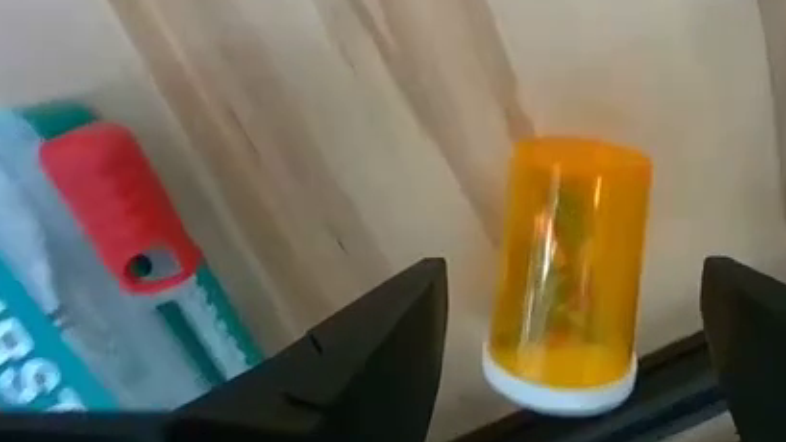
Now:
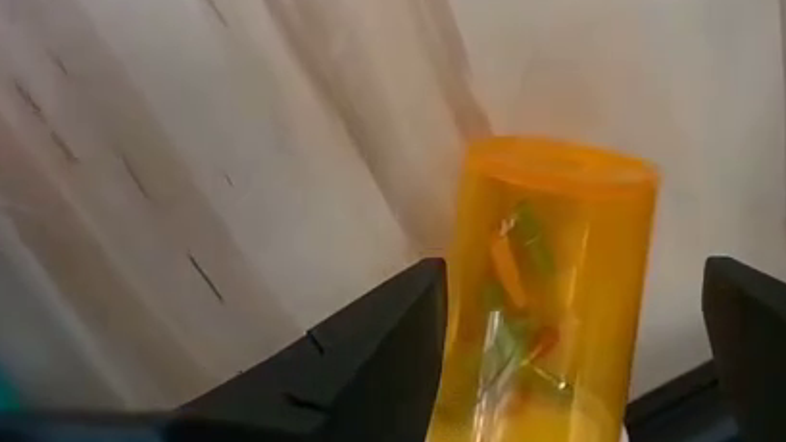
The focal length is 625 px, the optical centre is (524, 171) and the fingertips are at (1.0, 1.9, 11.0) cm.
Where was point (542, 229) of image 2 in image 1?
[575, 207]
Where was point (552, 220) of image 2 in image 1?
[580, 201]
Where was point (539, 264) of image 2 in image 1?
[572, 234]
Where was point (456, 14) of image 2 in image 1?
[508, 52]
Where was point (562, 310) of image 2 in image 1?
[587, 270]
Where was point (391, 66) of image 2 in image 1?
[462, 90]
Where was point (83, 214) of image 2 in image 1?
[264, 193]
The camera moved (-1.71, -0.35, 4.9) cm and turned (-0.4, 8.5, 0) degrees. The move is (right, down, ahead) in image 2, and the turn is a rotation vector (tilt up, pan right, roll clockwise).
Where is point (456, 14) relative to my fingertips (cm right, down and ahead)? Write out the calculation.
In image 1: (508, 52)
Lens distortion: small
Without the rotation = (508, 52) rotated by (0.4, -8.5, 0) degrees = (414, 46)
Parallax in x = 414 - 456 = -42 px
Pixels from centre = 414 - 524 = -110 px
Depth = (focal length × move right - pixels from centre × move ahead) / parallax = (625 × (-1.71) - (-110) × 4.9) / (-42) = (-1068.75 - (-539)) / (-42) = -529.75 / (-42) = 12.6 cm
Right of the camera = (x - centre x) × depth / focal length = (456 - 524) × 12.6 / 625 = -1.4 cm
Down from the camera = (y - centre y) × depth / focal length = (14 - 171) × 12.6 / 625 = -3.2 cm
Offset = (right, down, depth) - fingertips = (-1.4, -3.2, 12.6) - (1.0, 1.9, 11.0) = (-2.4, -5.1, 1.6) cm
Between the fingers? no
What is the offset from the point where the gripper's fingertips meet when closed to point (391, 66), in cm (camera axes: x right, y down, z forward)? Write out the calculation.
In image 1: (462, 90)
Lens distortion: small
Without the rotation = (462, 90) rotated by (0.4, -8.5, 0) degrees = (366, 83)
Parallax in x = 366 - 391 = -25 px
Pixels from centre = 366 - 524 = -158 px
Depth = (focal length × move right - pixels from centre × move ahead) / parallax = (625 × (-1.71) - (-158) × 4.9) / (-25) = (-1068.75 - (-774.2)) / (-25) = -294.55 / (-25) = 11.8 cm
Right of the camera = (x - centre x) × depth / focal length = (391 - 524) × 11.8 / 625 = -2.5 cm
Down from the camera = (y - centre y) × depth / focal length = (66 - 171) × 11.8 / 625 = -2.0 cm
Offset = (right, down, depth) - fingertips = (-2.5, -2.0, 11.8) - (1.0, 1.9, 11.0) = (-3.5, -3.9, 0.8) cm
Between the fingers? no
